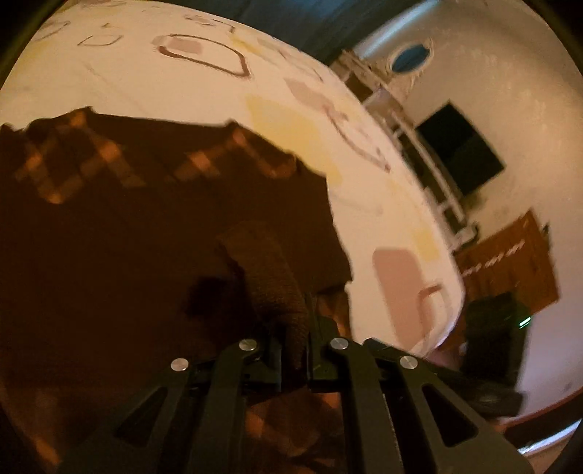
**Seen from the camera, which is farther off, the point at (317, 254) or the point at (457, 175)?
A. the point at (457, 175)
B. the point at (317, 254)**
A. the point at (457, 175)

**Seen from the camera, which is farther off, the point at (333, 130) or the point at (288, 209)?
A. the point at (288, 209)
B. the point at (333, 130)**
B. the point at (333, 130)

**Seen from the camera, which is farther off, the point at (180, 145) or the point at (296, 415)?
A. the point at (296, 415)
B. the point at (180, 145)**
B. the point at (180, 145)

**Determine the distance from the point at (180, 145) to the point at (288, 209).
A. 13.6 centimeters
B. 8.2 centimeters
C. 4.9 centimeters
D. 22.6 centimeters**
A. 13.6 centimeters

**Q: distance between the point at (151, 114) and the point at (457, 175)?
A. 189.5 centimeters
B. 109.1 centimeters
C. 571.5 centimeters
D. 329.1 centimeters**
A. 189.5 centimeters

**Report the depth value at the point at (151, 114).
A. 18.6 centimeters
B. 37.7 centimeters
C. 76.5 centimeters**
A. 18.6 centimeters

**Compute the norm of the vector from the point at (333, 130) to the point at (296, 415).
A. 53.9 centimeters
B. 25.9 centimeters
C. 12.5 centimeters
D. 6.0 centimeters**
A. 53.9 centimeters

